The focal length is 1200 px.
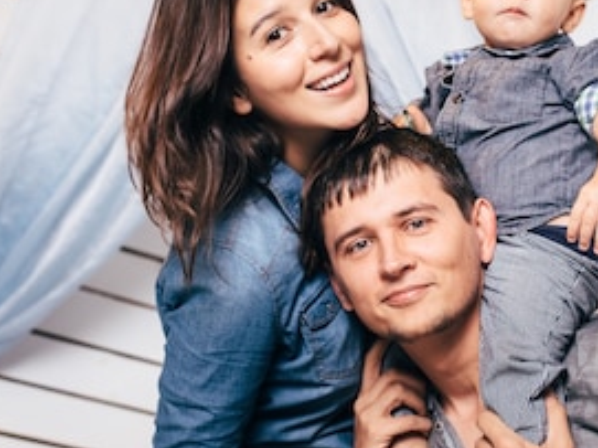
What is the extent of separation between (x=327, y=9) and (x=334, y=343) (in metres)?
0.45

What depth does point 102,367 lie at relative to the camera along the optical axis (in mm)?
2942

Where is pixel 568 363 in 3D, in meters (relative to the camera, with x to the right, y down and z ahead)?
(0.32, 0.16, 1.40)

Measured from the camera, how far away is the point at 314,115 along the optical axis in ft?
5.12

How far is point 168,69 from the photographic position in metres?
1.59

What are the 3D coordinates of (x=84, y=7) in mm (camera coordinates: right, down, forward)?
(-451, -456, 2582)

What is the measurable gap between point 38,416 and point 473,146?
60.3 inches

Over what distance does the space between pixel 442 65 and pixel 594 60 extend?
26cm

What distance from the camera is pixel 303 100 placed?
61.4 inches

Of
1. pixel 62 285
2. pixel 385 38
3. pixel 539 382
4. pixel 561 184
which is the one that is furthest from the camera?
pixel 62 285

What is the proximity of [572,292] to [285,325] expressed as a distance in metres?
0.35

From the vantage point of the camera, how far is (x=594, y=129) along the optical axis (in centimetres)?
161

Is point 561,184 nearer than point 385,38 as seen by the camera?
Yes

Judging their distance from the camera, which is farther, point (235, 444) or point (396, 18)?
point (396, 18)

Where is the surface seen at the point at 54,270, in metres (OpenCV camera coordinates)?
(-0.53, 0.10, 2.65)

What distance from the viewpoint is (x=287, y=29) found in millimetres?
1580

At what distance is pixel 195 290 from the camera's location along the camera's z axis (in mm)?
1469

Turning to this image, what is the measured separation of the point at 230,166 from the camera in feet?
5.11

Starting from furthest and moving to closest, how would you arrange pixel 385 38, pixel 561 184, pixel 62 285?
pixel 62 285 → pixel 385 38 → pixel 561 184

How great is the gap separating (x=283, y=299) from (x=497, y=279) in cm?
26

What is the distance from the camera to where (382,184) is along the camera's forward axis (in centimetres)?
147

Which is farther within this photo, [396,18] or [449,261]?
[396,18]

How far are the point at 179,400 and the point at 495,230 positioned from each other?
459mm
